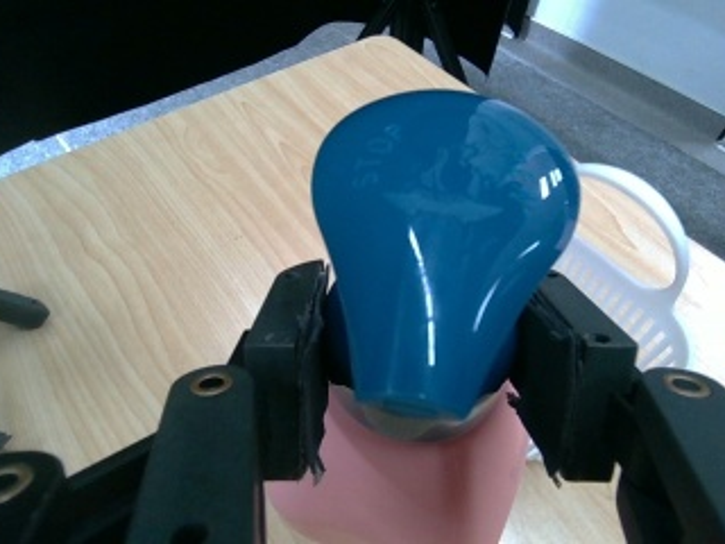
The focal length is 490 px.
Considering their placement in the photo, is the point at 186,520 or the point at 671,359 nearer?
the point at 186,520

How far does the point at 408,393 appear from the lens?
6.8 cm

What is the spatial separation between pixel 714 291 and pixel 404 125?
38.0 centimetres

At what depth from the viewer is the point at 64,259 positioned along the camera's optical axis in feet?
1.226

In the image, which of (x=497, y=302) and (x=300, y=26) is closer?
(x=497, y=302)

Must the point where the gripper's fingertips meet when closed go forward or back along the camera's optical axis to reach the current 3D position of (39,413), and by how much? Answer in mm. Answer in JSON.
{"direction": "forward", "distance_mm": 192}

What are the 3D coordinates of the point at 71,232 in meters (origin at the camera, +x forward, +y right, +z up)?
(0.389, -0.229, 0.031)

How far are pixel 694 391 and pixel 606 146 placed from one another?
1.525 metres

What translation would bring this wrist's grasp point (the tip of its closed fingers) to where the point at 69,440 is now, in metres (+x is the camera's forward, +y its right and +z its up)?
(0.183, -0.186, -0.092)

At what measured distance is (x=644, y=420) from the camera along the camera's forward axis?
64 mm

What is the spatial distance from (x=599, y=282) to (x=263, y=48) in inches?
49.62

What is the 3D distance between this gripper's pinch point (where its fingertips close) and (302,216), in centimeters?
30.0

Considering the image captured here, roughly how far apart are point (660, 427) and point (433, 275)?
0.034 metres

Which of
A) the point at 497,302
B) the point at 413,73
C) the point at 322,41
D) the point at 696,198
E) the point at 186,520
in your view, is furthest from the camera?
the point at 322,41

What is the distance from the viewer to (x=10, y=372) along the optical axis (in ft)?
1.049

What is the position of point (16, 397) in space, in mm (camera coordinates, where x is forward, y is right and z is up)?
(310, -217, -79)

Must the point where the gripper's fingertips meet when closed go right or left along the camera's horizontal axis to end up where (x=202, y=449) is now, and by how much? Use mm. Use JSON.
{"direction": "left", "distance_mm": 29}

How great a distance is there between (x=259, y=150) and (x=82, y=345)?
21.9 centimetres

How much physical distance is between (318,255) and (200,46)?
1.014 metres

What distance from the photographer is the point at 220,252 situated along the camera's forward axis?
37.8cm

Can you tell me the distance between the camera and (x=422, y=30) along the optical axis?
142.2 cm

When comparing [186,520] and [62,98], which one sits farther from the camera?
[62,98]

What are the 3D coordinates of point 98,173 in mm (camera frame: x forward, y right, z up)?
(430, -229, 86)

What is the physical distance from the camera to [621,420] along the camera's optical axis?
0.230ft

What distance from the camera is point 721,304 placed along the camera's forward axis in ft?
1.156

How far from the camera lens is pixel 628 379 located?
71 millimetres

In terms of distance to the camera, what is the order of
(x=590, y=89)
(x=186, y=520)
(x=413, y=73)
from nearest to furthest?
1. (x=186, y=520)
2. (x=413, y=73)
3. (x=590, y=89)
